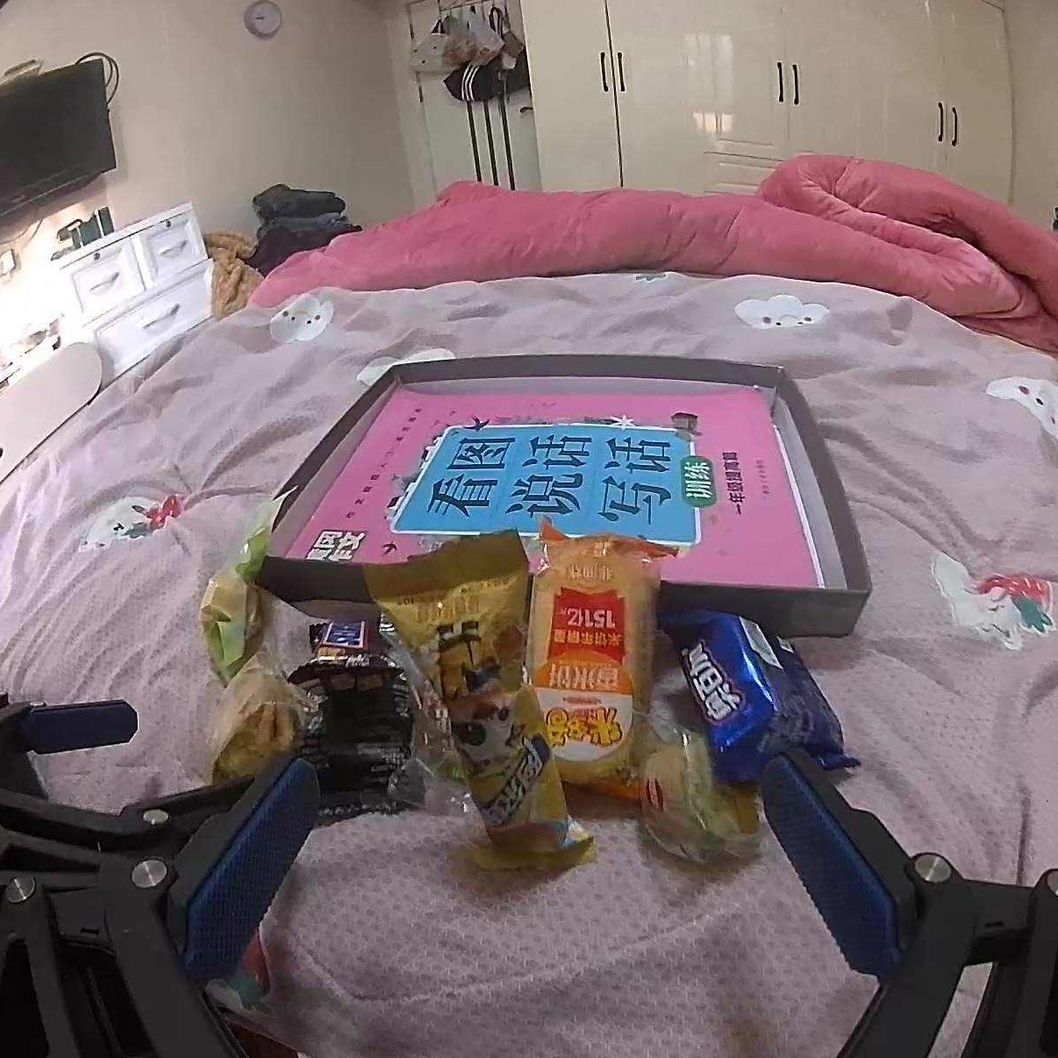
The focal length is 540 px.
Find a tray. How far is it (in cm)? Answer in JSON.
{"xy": [832, 548], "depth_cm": 23.9}
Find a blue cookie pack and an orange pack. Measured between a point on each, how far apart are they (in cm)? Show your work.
Blue cookie pack: pixel (744, 689), depth ≈ 16.1 cm
Orange pack: pixel (595, 662), depth ≈ 17.8 cm
Gap in the image plane ≈ 4.7 cm
Depth gap = 17.8 - 16.1 = 1.7 cm
Straight-line distance = √(gap in the image plane² + depth gap²) = √(4.7² + 1.7²) = 5.0 cm
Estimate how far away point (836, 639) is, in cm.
21.2
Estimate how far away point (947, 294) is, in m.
0.546
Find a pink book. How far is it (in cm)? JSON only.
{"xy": [577, 478], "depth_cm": 30.8}
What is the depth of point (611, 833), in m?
0.171
